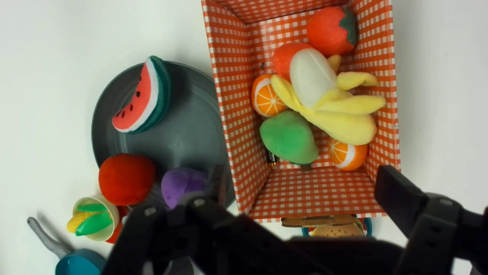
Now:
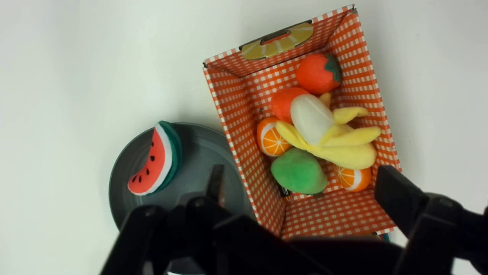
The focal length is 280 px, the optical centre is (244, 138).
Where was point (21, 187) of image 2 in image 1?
[10, 104]
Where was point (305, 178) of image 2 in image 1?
[292, 143]
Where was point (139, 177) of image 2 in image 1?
[122, 112]
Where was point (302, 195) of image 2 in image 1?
[289, 165]
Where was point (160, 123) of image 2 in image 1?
[151, 57]
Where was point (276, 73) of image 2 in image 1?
[287, 25]
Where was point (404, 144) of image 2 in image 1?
[412, 131]
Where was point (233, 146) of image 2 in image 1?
[220, 92]
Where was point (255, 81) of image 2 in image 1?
[262, 31]
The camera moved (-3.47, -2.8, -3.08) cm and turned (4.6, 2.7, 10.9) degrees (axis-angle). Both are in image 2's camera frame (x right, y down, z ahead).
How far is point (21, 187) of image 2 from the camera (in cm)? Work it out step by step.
Match in image 1: (10, 104)
Lens distortion: small
Corrected for the turn = (10, 104) rotated by (-4.6, -2.7, -10.9) degrees = (-13, 173)
Parallax in x = -13 - 21 = -34 px
Pixels from centre = -13 - 244 = -257 px
Depth = (focal length * move right - pixels from centre * move ahead) / parallax = (280 * (-3.47) - (-257) * (-3.08)) / (-34) = (-971.6 - 791.56) / (-34) = -1763.16 / (-34) = 51.9 cm
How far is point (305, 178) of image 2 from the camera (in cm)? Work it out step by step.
Match in image 1: (292, 143)
Lens distortion: small
Corrected for the turn = (292, 143) rotated by (-4.6, -2.7, -10.9) degrees = (281, 157)
Parallax in x = 281 - 305 = -24 px
Pixels from centre = 281 - 244 = 37 px
Depth = (focal length * move right - pixels from centre * move ahead) / parallax = (280 * (-3.47) - 37 * (-3.08)) / (-24) = (-971.6 - (-113.96)) / (-24) = -857.64 / (-24) = 35.7 cm
